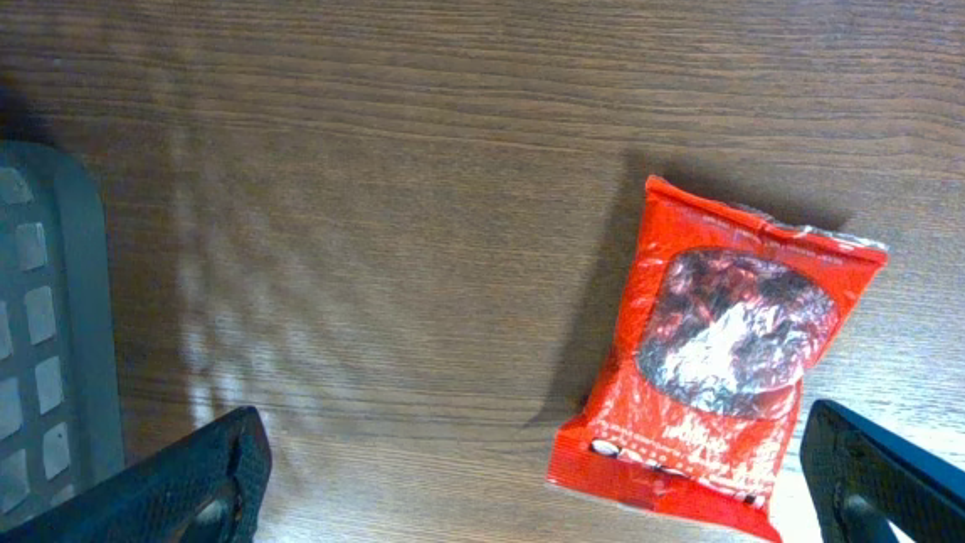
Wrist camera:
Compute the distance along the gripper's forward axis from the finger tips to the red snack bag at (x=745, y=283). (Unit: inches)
5.6
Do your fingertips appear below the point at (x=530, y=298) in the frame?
yes
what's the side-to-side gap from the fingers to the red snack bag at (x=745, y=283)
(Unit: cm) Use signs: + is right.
+9.3
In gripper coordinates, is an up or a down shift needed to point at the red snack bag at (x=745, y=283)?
down
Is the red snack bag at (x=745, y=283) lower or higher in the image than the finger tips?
higher
